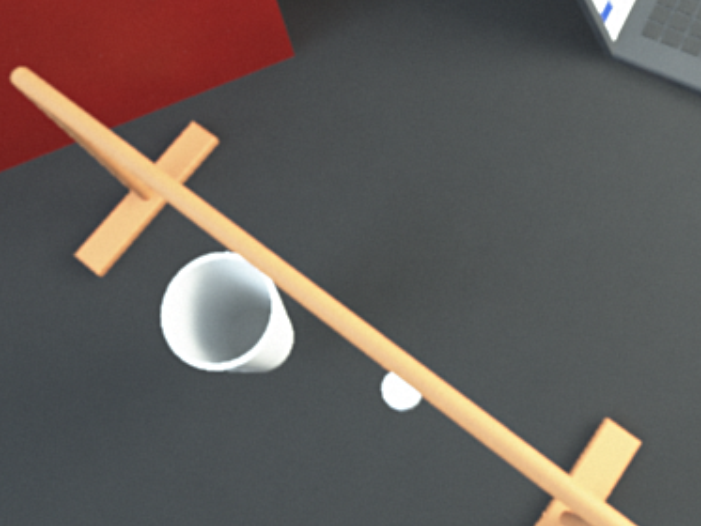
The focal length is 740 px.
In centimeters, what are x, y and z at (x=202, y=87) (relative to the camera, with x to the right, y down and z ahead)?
(-14.2, -16.8, 70.1)

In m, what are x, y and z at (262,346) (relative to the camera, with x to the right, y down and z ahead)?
(-0.054, 0.050, 0.459)

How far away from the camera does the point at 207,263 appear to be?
1.579 feet

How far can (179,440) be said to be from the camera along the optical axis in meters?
0.629

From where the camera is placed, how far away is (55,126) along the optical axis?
0.673m

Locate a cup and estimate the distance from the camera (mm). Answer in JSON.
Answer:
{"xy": [226, 316], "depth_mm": 561}

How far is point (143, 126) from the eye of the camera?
2.316 ft

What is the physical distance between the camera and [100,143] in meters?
0.440

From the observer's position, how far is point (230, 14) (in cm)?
61.5

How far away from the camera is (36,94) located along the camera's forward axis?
0.452 metres

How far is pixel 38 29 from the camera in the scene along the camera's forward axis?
55.0 cm
